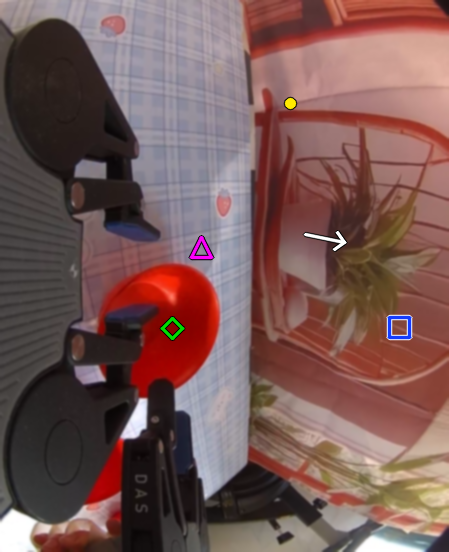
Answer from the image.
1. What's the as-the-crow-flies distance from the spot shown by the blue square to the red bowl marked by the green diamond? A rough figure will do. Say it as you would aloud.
Thirty-two centimetres.
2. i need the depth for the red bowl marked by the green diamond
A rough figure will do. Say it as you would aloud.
Twenty-four centimetres.
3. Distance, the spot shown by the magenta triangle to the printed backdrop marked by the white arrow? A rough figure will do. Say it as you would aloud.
Twenty-one centimetres.
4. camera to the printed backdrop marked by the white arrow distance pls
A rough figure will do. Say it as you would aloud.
Thirty-four centimetres.
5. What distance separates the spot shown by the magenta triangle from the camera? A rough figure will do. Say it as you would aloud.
Twenty-eight centimetres.
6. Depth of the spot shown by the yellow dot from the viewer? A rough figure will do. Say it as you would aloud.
Thirty-three centimetres.
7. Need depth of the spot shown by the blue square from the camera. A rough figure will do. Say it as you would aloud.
Thirty centimetres.
